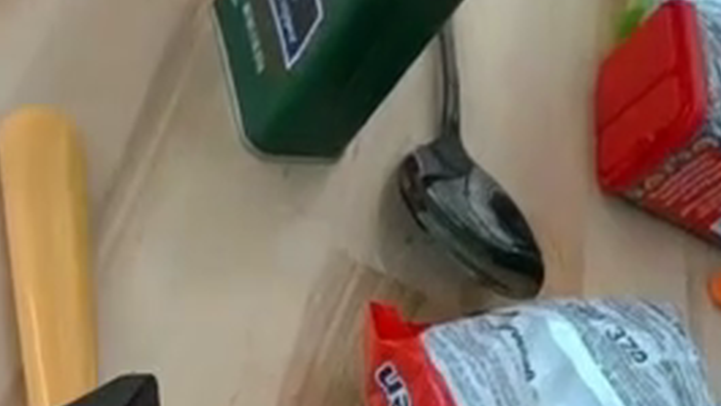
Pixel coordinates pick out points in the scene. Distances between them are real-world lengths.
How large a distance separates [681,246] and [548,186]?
0.059 m

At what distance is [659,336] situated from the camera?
0.230 meters

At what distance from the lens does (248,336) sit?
0.217 metres

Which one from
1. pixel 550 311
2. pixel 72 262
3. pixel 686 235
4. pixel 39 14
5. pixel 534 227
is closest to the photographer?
pixel 72 262

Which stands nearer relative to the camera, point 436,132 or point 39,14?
point 39,14

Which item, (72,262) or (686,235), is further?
(686,235)

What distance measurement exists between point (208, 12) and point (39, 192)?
0.091 metres

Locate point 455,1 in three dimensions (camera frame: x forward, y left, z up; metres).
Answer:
(0.213, -0.023, 0.048)

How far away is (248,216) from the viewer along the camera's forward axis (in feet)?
0.778

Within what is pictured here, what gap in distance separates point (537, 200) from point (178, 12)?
0.424 ft

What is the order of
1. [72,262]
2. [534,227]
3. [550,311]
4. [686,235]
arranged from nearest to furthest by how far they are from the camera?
[72,262]
[550,311]
[534,227]
[686,235]

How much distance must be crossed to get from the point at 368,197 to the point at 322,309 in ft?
0.140

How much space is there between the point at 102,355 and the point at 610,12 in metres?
0.274

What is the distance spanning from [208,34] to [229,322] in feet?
0.309

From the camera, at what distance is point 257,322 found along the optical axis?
221 mm

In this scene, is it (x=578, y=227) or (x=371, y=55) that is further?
(x=578, y=227)

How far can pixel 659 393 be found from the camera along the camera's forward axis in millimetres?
211

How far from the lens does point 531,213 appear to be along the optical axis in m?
0.290

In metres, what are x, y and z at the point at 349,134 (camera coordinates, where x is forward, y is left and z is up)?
(0.251, 0.003, 0.019)

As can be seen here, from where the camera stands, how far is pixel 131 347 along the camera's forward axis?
0.663 feet

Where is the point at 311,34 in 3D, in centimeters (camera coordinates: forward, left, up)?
(22.3, 1.2, 4.2)

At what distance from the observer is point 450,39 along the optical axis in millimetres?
316

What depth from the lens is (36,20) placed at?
239 mm
